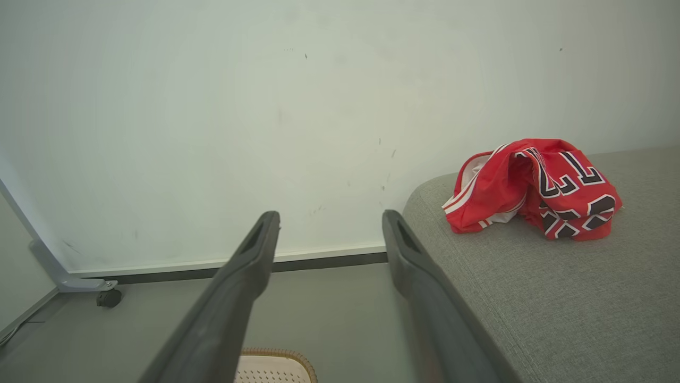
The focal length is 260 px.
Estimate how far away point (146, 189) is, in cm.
70.9
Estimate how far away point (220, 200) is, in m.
0.722
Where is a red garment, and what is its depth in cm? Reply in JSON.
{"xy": [534, 178], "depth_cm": 27.0}
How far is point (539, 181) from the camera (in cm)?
26.4
